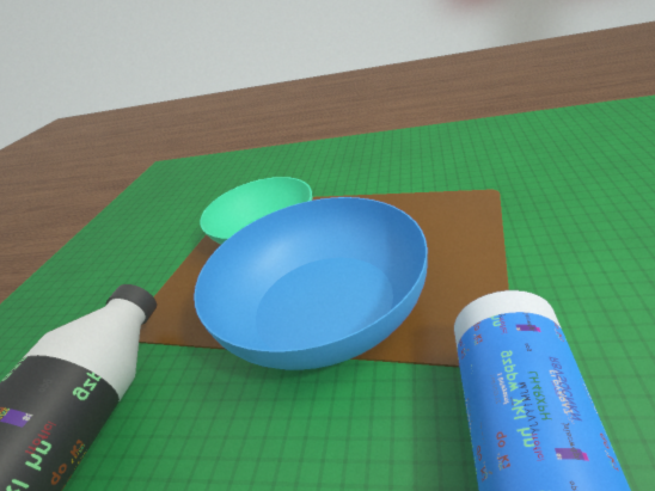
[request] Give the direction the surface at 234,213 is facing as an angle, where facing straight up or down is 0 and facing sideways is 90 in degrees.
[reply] 51°
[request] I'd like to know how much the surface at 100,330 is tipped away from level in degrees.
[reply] 46°
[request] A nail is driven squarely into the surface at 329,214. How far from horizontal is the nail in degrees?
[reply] 14°
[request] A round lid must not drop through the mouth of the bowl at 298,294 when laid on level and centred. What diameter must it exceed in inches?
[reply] 6 inches
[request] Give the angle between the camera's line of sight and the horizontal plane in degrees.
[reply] 35°
